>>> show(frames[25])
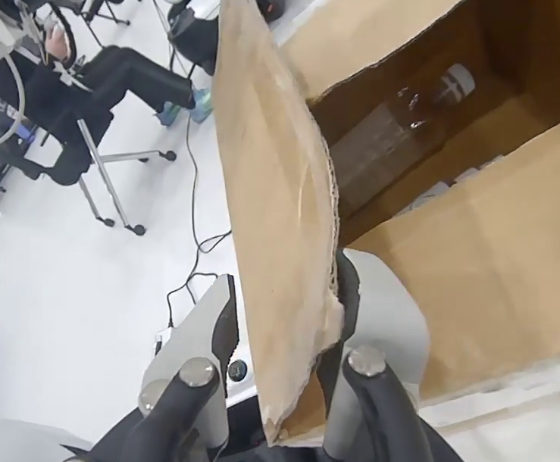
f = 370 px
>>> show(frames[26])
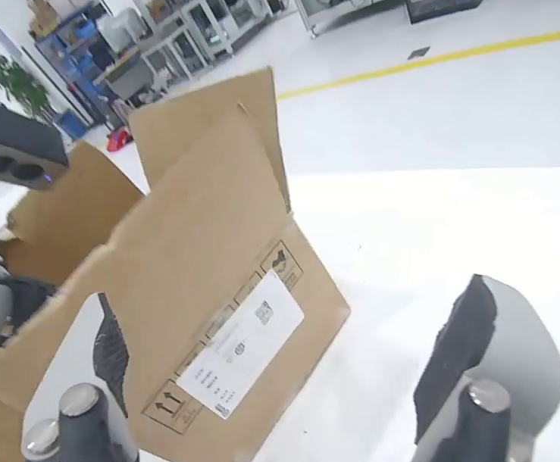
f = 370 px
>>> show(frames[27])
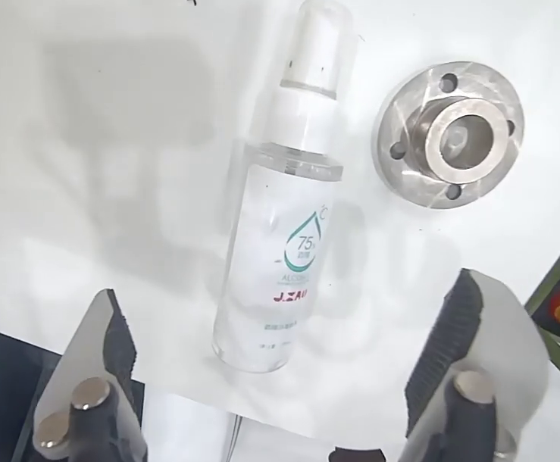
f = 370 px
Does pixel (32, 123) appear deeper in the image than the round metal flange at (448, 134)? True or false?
True.
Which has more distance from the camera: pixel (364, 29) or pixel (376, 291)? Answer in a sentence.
Of pixel (376, 291) and pixel (364, 29), the more distant from the viewpoint is pixel (376, 291).
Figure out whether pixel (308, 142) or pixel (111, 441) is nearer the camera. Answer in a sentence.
Looking at pixel (111, 441) and pixel (308, 142), the camera sits closer to pixel (111, 441).
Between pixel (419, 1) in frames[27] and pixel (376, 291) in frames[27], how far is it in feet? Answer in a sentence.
The distance separating pixel (376, 291) in frames[27] and pixel (419, 1) in frames[27] is roughly 0.4 feet.
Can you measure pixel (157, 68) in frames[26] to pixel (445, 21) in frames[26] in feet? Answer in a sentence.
The Euclidean distance from pixel (157, 68) in frames[26] to pixel (445, 21) in frames[26] measures 15.0 feet.
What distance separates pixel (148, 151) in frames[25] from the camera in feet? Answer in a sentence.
Along the camera's viewing axis, pixel (148, 151) in frames[25] is 7.4 feet out.
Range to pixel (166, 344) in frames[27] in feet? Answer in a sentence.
Pixel (166, 344) in frames[27] sits 0.7 feet from the camera.
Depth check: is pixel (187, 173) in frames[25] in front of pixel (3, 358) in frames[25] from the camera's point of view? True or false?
True.
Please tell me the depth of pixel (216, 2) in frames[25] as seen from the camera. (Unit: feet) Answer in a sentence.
The camera sees pixel (216, 2) in frames[25] at a depth of 6.5 feet.
